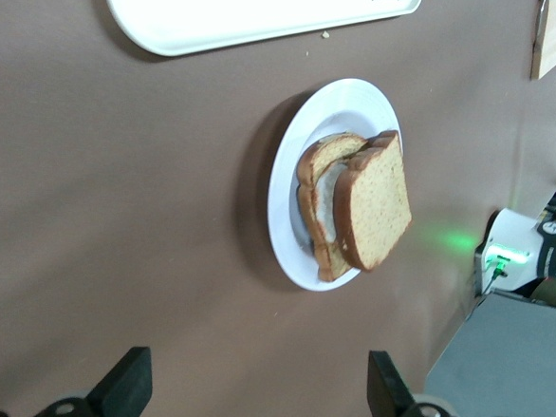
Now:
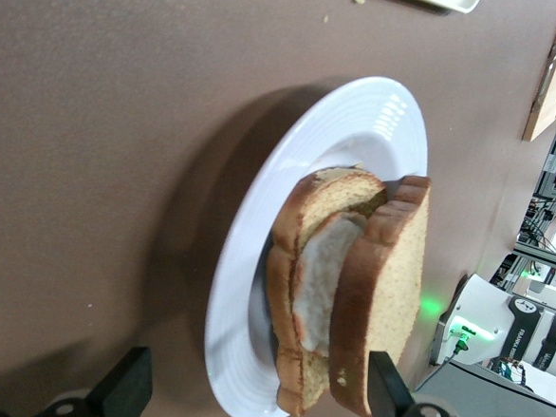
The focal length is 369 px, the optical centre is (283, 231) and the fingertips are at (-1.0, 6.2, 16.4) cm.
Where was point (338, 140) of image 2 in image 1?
[324, 118]
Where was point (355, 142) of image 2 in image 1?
[339, 118]
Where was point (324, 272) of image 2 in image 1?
[330, 194]
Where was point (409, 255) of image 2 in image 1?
[382, 177]
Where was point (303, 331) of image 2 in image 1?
[324, 230]
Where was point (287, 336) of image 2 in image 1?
[317, 235]
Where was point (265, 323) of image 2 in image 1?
[305, 235]
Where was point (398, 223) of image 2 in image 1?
[365, 158]
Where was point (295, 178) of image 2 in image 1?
[301, 144]
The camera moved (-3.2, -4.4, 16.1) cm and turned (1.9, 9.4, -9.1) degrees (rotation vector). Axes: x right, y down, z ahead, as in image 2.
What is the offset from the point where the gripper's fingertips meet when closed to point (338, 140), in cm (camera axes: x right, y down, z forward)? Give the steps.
In image 1: (324, 118)
Lens distortion: small
With the camera's turn undone = (324, 118) rotated by (-1.9, -9.4, 9.1) degrees = (280, 135)
Shift in x = 280 − 338 = -58 px
Pixels from centre = 280 − 283 = -3 px
Depth = (focal length × move right − pixels from centre × move ahead) / shift = (369 × (-3.2) − (-3) × 16.1) / (-58) = (-1180.8 − (-48.3)) / (-58) = -1132.5 / (-58) = 19.5 cm
Right of the camera = (x − centre x) × depth / focal length = (338 − 283) × 19.5 / 369 = 2.9 cm
Down from the camera = (y − centre y) × depth / focal length = (140 − 231) × 19.5 / 369 = -4.8 cm
From the fingertips = (right, down, depth) − fingertips = (2.9, -4.8, 19.5) − (-1.0, 6.2, 16.4) = (3.9, -11.0, 3.1) cm
If I closed now, would that point be between the fingertips? no
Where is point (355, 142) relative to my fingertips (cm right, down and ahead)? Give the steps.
In image 1: (339, 118)
Lens distortion: small
With the camera's turn undone = (339, 118) rotated by (-1.9, -9.4, 9.1) degrees = (294, 138)
Shift in x = 294 − 355 = -61 px
Pixels from centre = 294 − 283 = 11 px
Depth = (focal length × move right − pixels from centre × move ahead) / shift = (369 × (-3.2) − 11 × 16.1) / (-61) = (-1180.8 − 177.1) / (-61) = -1357.9 / (-61) = 22.3 cm
Right of the camera = (x − centre x) × depth / focal length = (355 − 283) × 22.3 / 369 = 4.4 cm
Down from the camera = (y − centre y) × depth / focal length = (142 − 231) × 22.3 / 369 = -5.4 cm
From the fingertips = (right, down, depth) − fingertips = (4.4, -5.4, 22.3) − (-1.0, 6.2, 16.4) = (5.4, -11.6, 5.9) cm
If I closed now, would that point be between the fingertips? no
